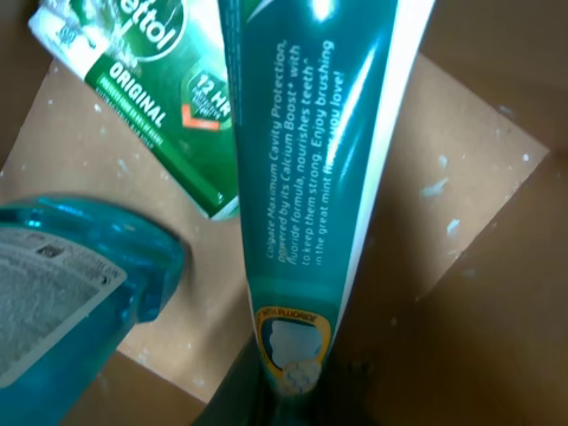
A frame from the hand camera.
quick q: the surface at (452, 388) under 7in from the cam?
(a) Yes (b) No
a
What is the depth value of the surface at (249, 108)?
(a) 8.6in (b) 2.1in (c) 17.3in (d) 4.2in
b
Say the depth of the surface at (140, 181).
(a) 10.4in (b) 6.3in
b
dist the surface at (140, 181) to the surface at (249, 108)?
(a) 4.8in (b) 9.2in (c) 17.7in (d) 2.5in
a
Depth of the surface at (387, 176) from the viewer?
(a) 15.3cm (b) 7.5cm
a
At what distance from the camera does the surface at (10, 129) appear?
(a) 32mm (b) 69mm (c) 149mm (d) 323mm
c
